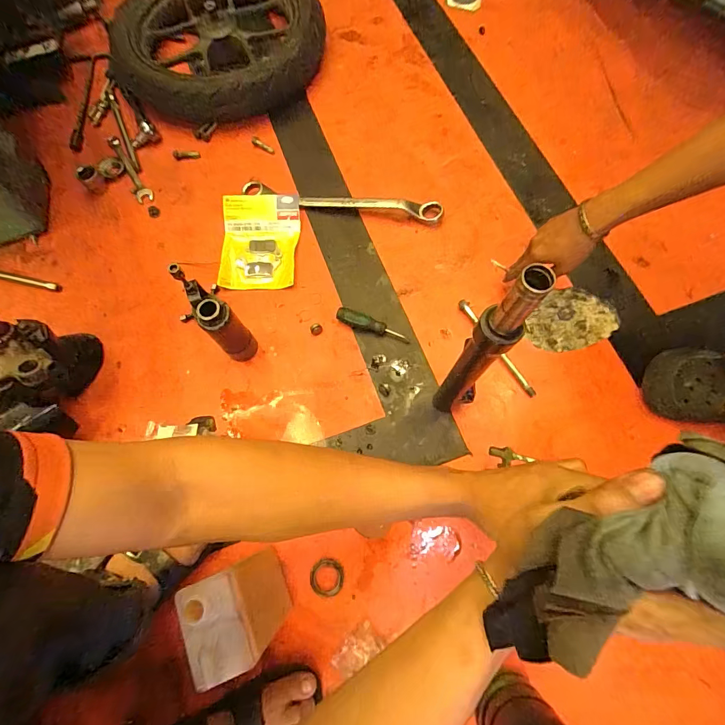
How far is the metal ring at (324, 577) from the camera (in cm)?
54.8
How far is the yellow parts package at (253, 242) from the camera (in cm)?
73.9
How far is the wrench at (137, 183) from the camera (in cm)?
85.0
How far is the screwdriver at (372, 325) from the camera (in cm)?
66.4
